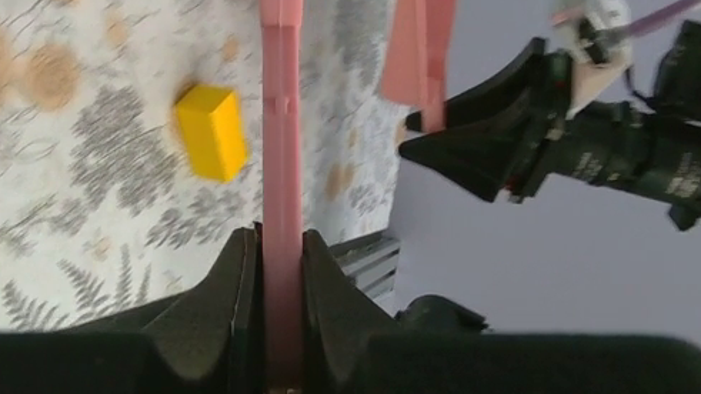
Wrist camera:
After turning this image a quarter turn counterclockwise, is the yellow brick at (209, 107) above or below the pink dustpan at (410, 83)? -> below
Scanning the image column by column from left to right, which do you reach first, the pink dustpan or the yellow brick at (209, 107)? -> the yellow brick
